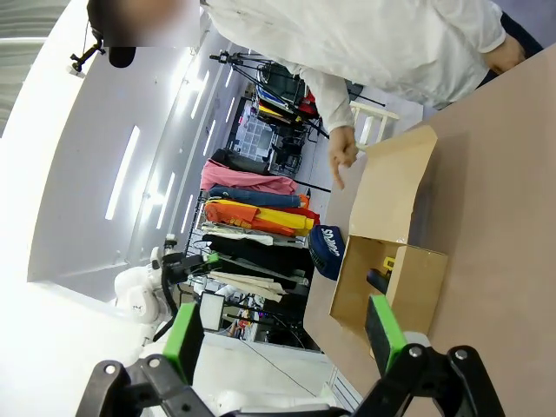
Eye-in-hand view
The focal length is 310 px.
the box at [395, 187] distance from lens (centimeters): 52
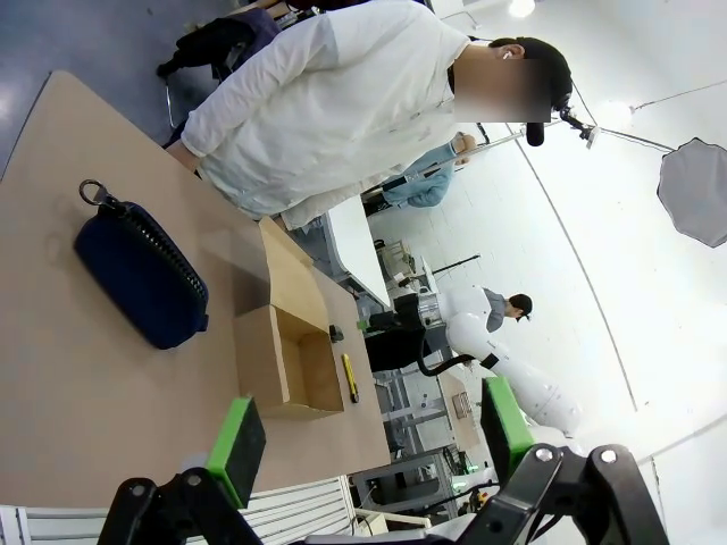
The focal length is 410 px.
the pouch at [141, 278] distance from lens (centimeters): 47
